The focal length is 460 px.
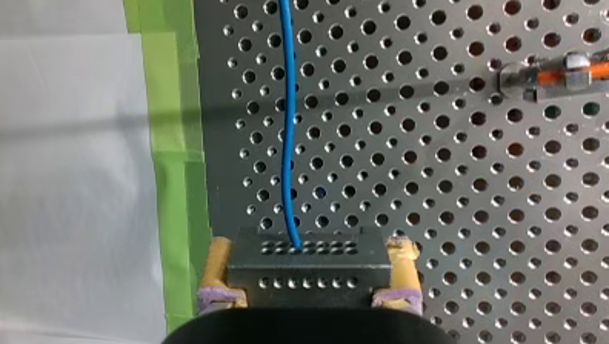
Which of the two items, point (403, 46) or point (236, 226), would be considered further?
point (236, 226)

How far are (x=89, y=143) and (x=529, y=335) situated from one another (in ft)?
1.09

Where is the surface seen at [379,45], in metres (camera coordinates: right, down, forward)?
(0.045, -0.077, 0.284)

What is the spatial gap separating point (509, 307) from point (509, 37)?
0.539 ft

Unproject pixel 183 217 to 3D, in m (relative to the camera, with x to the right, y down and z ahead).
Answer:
(-0.088, 0.033, 0.336)

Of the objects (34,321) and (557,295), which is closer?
(557,295)

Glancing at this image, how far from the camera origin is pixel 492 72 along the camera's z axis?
10.68 inches

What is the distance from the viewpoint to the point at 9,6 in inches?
13.57

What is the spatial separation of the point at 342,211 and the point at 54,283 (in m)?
0.26

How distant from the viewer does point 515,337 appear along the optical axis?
0.978 feet

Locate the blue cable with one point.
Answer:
[286, 122]

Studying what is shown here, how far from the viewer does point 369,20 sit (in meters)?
0.28

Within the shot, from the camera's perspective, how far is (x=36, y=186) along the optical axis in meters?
0.37

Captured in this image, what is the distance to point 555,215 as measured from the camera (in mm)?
278

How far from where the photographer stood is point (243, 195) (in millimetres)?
322

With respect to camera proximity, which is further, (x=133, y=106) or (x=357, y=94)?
(x=133, y=106)

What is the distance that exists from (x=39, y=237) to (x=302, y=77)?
0.26 metres

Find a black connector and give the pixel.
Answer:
(308,257)

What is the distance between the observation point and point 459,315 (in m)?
0.30
